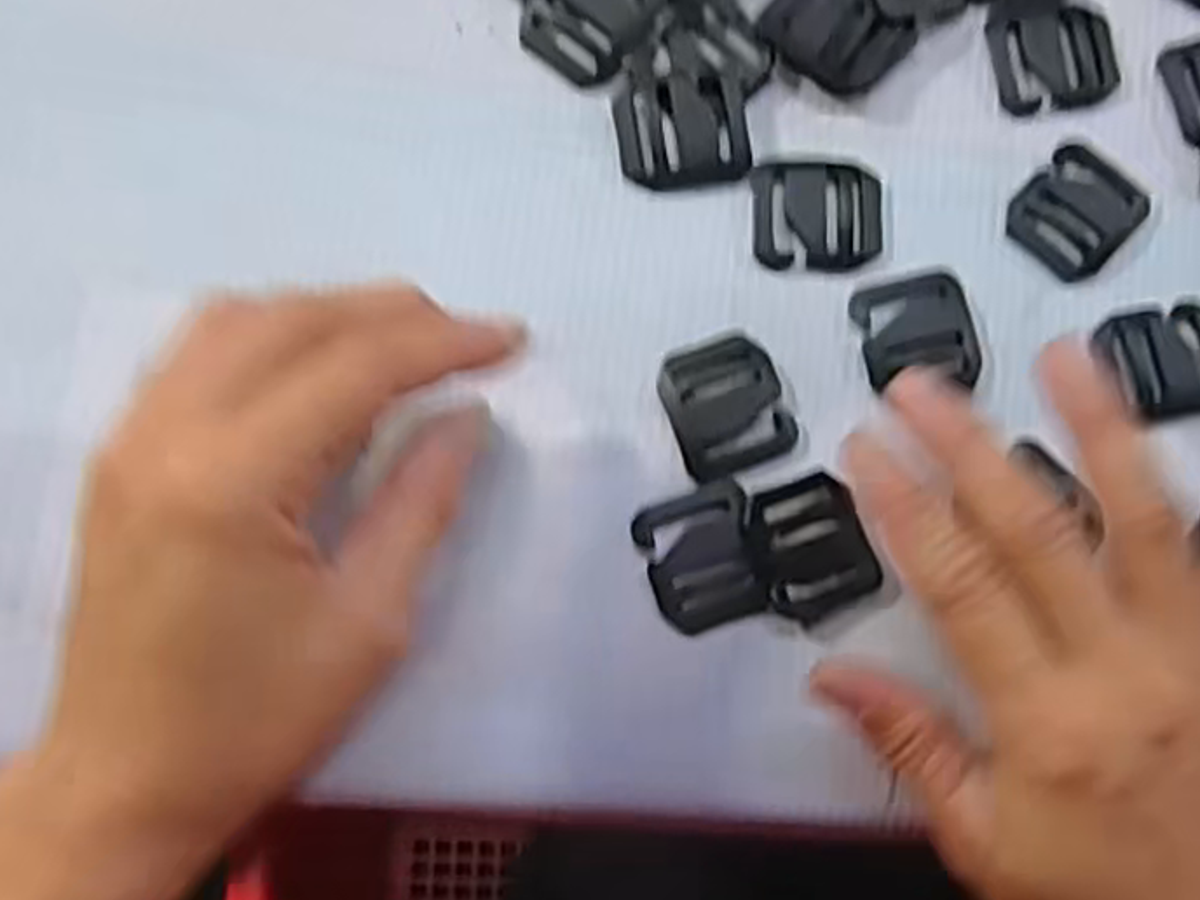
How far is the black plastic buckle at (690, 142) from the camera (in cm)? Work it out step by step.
Endpoints: (615, 135), (749, 135)
True size ~ 3.6 cm
Size in pixels = 749 - 615 = 134 px
Focal length ~ 1220 px
Distance from the camera = focal length * true size / size in pixels = 1220 * 3.6 / 134 = 32.8 cm
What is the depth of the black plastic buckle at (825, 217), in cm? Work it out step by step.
Endpoints: (751, 217), (883, 217)
True size ~ 3.5 cm
Size in pixels = 883 - 751 = 132 px
Distance from the camera = focal length * true size / size in pixels = 1220 * 3.5 / 132 = 32.3 cm
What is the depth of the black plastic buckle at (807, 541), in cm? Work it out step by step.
Endpoints: (780, 485), (836, 617)
True size ~ 3.7 cm
Size in pixels = sqrt((836 - 780)**2 + (617 - 485)**2) = 143 px
Distance from the camera = focal length * true size / size in pixels = 1220 * 3.7 / 143 = 31.6 cm
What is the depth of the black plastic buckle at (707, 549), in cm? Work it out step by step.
Endpoints: (681, 494), (728, 626)
True size ~ 3.6 cm
Size in pixels = sqrt((728 - 681)**2 + (626 - 494)**2) = 140 px
Distance from the camera = focal length * true size / size in pixels = 1220 * 3.6 / 140 = 31.4 cm
